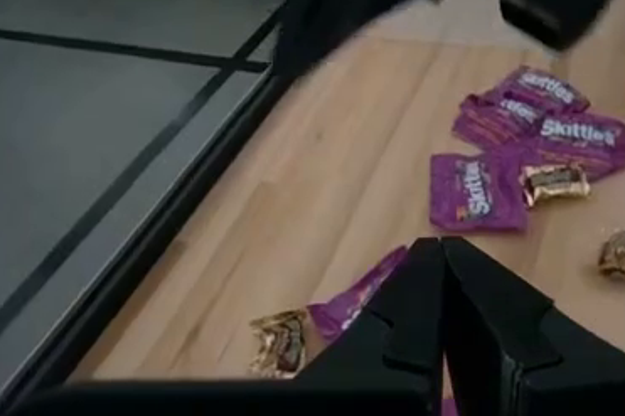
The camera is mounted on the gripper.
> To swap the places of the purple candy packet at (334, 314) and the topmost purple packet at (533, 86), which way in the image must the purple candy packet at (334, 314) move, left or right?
right
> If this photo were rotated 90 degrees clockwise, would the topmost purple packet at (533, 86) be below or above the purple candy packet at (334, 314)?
below
